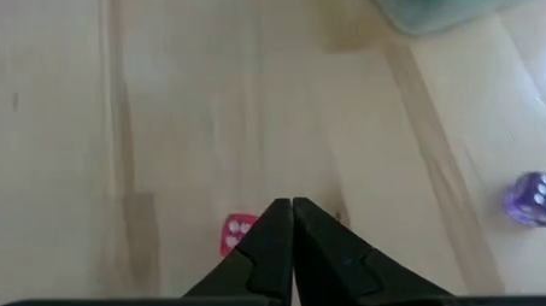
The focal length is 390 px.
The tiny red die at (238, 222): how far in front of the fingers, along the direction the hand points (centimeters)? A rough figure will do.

Approx. 2 cm.

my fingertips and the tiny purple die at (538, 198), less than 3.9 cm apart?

No.

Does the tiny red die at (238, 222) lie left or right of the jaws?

I'm going with left.

